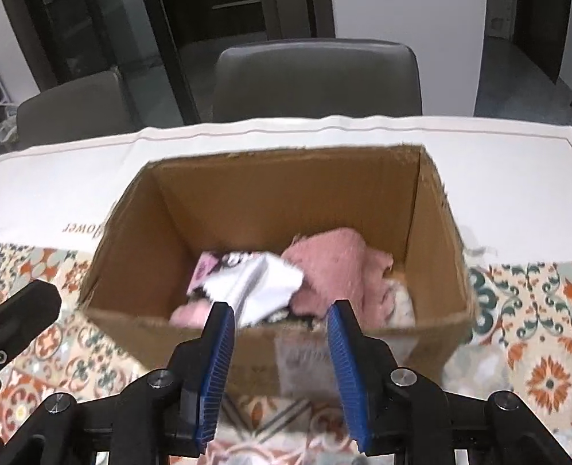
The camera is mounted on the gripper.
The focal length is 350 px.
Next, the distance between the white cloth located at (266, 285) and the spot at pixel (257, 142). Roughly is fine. 0.33 m.
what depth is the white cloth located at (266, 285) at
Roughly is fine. 0.26 m.
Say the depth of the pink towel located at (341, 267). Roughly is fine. 0.27 m.
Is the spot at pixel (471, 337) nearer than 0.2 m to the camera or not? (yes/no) No.
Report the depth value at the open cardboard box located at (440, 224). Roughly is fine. 0.21 m.
